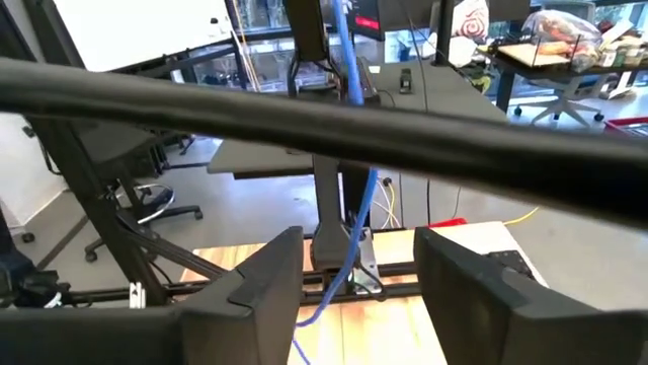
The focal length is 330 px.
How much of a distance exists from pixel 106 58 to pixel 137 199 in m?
0.955

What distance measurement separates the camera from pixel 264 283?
0.067 metres

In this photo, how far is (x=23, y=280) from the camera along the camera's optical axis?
1.963 feet

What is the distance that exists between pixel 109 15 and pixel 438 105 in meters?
2.256

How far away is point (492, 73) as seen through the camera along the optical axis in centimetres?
258.2

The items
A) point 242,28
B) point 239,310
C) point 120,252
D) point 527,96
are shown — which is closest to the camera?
point 239,310

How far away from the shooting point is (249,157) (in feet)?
2.925

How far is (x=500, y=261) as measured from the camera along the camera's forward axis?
0.662 metres

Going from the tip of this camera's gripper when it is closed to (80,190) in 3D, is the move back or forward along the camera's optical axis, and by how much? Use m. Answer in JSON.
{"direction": "forward", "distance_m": 0.369}

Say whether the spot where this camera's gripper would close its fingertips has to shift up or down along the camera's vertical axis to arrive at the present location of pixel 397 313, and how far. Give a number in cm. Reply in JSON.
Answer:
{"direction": "down", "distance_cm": 22.4}

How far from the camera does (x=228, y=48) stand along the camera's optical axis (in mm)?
2758

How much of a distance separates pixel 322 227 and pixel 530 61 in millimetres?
1768

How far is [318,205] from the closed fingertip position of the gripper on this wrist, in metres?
0.440

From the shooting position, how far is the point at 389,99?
923 millimetres

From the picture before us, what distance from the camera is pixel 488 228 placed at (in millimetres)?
768

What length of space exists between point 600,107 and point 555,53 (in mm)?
1714

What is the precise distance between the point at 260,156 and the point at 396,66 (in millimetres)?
628

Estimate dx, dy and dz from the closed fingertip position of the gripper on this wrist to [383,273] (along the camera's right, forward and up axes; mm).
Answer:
(99, 567, -167)

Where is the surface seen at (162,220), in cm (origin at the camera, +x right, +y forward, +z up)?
(-110.6, 214.8, -24.4)

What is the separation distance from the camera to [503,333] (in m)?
0.060

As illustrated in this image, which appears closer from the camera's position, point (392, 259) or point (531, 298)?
point (531, 298)

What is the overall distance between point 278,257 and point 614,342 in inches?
2.46

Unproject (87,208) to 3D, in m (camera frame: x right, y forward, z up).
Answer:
(-0.370, 0.493, -0.038)

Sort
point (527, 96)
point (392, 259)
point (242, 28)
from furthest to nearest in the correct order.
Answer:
point (527, 96)
point (242, 28)
point (392, 259)

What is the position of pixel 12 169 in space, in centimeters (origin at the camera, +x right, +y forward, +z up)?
(-216.3, 220.7, 9.3)

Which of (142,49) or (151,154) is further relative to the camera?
(151,154)
